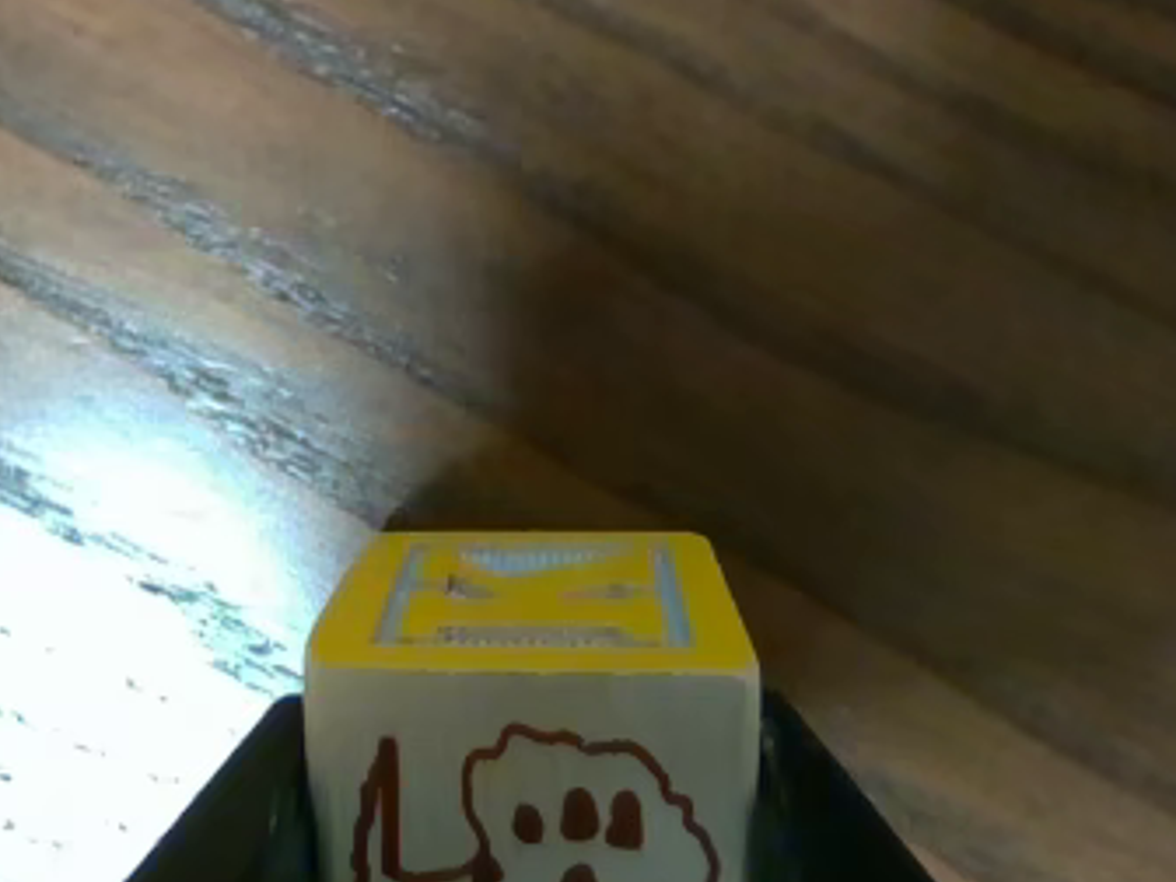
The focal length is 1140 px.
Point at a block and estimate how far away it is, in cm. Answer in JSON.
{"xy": [533, 684], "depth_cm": 7.5}
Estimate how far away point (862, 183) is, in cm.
9.9
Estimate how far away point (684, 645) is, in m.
0.079
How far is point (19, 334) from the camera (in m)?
0.102
